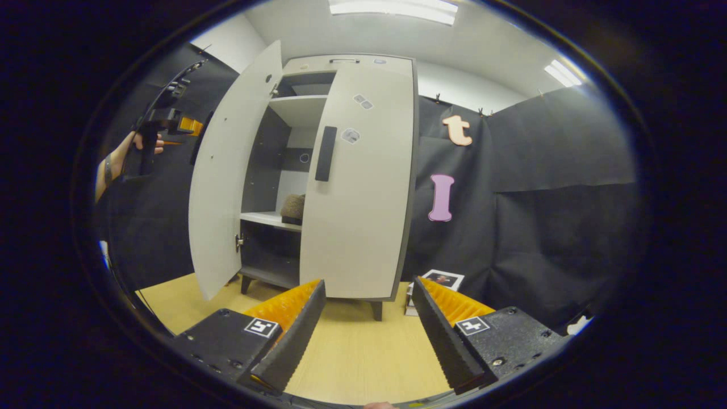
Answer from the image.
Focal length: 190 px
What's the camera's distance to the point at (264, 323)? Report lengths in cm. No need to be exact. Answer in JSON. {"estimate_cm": 6}
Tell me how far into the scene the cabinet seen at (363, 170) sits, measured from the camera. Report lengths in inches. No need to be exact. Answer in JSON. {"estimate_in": 17}
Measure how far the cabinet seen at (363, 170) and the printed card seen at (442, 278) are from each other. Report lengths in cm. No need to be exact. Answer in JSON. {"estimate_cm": 59}
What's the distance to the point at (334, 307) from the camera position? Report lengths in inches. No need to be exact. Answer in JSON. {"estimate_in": 21}
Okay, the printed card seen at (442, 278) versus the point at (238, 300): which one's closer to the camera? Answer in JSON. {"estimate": "point at (238, 300)"}
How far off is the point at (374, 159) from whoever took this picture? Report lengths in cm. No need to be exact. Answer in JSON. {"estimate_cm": 43}
